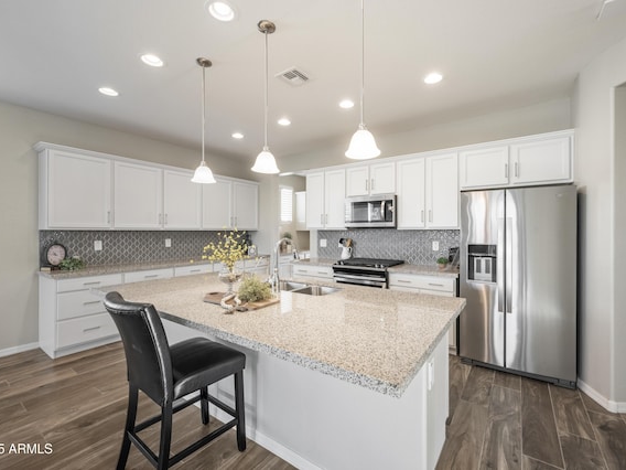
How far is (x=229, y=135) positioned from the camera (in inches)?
168

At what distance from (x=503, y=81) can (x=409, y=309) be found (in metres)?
2.40

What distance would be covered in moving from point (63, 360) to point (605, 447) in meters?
4.77

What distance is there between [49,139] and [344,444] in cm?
451

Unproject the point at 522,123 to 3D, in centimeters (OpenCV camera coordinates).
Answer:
(240, -127, 320)

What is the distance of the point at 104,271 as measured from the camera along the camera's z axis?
3568mm

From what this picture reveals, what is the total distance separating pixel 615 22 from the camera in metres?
1.86

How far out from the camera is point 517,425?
1977 mm

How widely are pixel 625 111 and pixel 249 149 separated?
448 cm

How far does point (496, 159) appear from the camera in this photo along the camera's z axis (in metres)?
3.08

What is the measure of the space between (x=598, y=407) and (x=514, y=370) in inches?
23.6

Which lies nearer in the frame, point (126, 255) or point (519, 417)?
point (519, 417)

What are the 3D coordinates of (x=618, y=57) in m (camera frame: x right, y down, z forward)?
(2.27, -1.31, 2.05)

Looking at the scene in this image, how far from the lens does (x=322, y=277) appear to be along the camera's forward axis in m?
4.17

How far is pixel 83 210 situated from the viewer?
3619mm

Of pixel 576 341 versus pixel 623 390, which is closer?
pixel 623 390

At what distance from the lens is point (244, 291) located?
1.86 metres

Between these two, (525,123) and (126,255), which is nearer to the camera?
(525,123)

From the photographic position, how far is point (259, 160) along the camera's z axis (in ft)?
6.92

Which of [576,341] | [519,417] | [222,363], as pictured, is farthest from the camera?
[576,341]

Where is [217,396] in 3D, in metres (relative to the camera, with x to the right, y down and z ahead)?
(-0.68, 1.17, 2.16)

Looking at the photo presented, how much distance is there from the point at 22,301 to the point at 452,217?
5.05 meters

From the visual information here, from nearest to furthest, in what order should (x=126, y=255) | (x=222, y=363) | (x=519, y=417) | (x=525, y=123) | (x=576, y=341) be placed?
(x=222, y=363) < (x=519, y=417) < (x=576, y=341) < (x=525, y=123) < (x=126, y=255)
